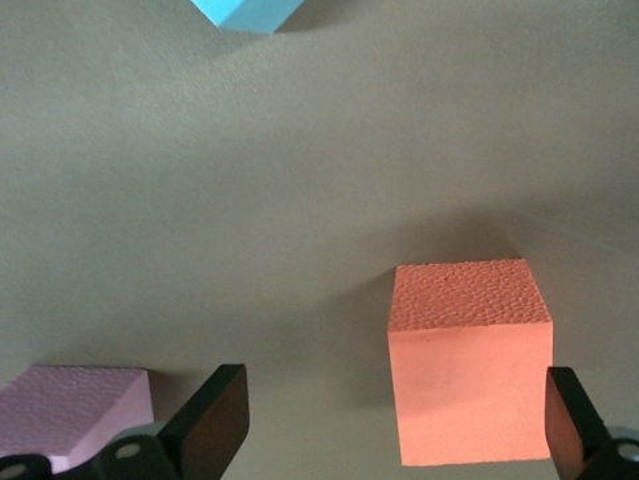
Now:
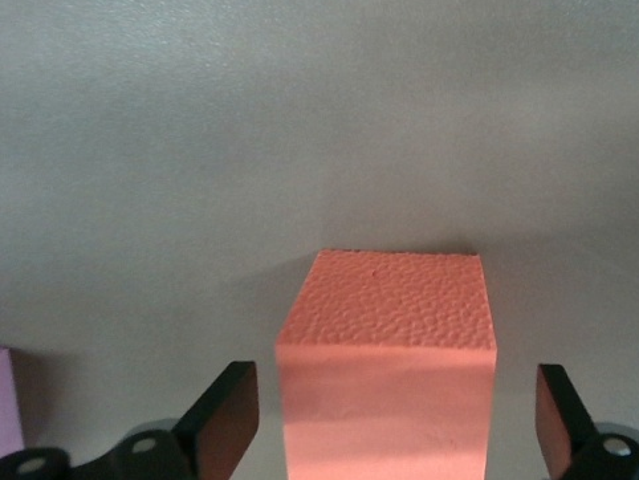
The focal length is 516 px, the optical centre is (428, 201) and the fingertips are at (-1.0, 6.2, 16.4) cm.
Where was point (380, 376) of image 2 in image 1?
[466, 351]
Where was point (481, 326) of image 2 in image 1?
[538, 307]
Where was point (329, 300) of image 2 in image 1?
[418, 300]
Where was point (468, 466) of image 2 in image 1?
[538, 418]
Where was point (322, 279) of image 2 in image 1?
[407, 286]
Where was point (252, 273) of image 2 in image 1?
[344, 290]
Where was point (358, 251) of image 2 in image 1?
[428, 264]
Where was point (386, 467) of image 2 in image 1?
[474, 425]
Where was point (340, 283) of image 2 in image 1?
[421, 287]
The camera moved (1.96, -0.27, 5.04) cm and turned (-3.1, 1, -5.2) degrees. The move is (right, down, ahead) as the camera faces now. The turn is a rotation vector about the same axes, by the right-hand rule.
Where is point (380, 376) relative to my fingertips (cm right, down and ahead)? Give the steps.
Same point in image 1: (466, 351)
Lens distortion: small
With the camera's turn undone = (466, 351) rotated by (3.1, -1, 5.2) degrees = (444, 323)
Disparity in x = 444 - 380 = 64 px
Pixels from centre = 444 - 428 = 16 px
Depth = (focal length × move right - pixels from centre × move ahead) / disparity = (516 × 1.96 - 16 × 5.04) / 64 = (1011.36 - 80.64) / 64 = 930.72 / 64 = 14.5 cm
Right of the camera = (x - centre x) × depth / focal length = (380 - 428) × 14.5 / 516 = -1.3 cm
Down from the camera = (y - centre y) × depth / focal length = (376 - 201) × 14.5 / 516 = 4.9 cm
Offset = (right, down, depth) - fingertips = (-1.3, 4.9, 14.5) - (-1.0, 6.2, 16.4) = (-0.3, -1.3, -1.9) cm
Is that point where the fingertips would close? maybe
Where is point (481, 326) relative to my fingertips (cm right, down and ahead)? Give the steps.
Same point in image 1: (538, 307)
Lens distortion: small
With the camera's turn undone = (538, 307) rotated by (3.1, -1, 5.2) degrees = (519, 287)
Disparity in y = 287 - 326 = -39 px
Pixels from centre = 287 - 201 = 86 px
Depth = (focal length × move down - pixels from centre × move ahead) / disparity = (516 × (-0.27) - 86 × 5.04) / (-39) = (-139.32 - 433.44) / (-39) = -572.76 / (-39) = 14.7 cm
Right of the camera = (x - centre x) × depth / focal length = (481 - 428) × 14.7 / 516 = 1.5 cm
Down from the camera = (y - centre y) × depth / focal length = (326 - 201) × 14.7 / 516 = 3.6 cm
Offset = (right, down, depth) - fingertips = (1.5, 3.6, 14.7) - (-1.0, 6.2, 16.4) = (2.5, -2.6, -1.7) cm
Is that point where the fingertips would close? no
